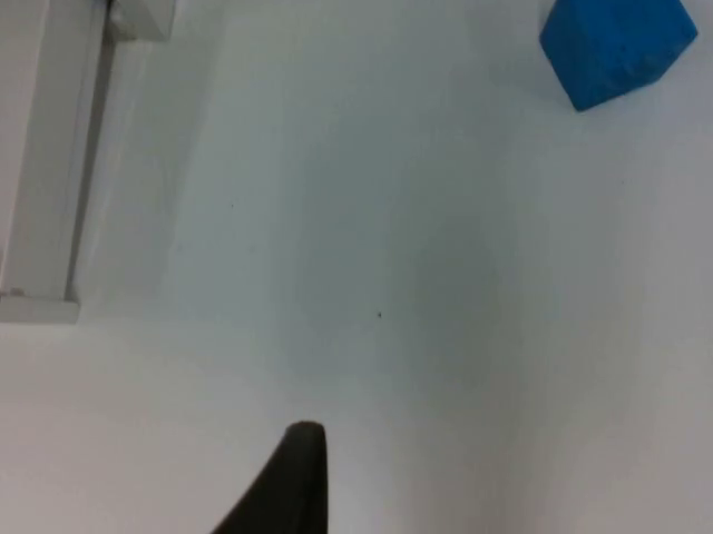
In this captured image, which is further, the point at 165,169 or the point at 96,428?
the point at 165,169

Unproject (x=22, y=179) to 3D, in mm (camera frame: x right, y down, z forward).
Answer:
(-146, -47, 302)

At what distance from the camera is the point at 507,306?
35.3 cm

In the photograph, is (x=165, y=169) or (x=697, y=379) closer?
(x=697, y=379)

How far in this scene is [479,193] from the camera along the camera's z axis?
0.365 m

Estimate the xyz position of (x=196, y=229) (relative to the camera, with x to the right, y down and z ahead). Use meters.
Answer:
(-0.086, -0.031, 0.367)

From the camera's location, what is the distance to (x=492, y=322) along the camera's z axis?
0.351 meters

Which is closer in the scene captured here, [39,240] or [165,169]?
[39,240]

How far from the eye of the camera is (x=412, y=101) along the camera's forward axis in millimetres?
378

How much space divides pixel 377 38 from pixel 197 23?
4.06 inches

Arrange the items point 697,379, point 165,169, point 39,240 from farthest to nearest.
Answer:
point 165,169
point 697,379
point 39,240

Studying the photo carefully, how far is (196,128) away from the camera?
37.9 centimetres

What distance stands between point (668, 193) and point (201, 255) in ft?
0.822

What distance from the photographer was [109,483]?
0.343 m

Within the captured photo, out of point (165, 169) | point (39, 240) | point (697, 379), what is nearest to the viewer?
point (39, 240)

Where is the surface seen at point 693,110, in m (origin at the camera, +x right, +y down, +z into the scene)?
(0.183, -0.095, 0.371)

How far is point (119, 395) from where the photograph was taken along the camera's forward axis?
1.152ft

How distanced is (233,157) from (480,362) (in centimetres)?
17.4

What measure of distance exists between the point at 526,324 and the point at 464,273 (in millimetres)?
41

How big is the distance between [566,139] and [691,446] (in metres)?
0.170

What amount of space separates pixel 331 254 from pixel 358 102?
0.088 metres

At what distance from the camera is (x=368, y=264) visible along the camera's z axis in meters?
0.360

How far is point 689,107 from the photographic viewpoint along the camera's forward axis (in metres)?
0.371
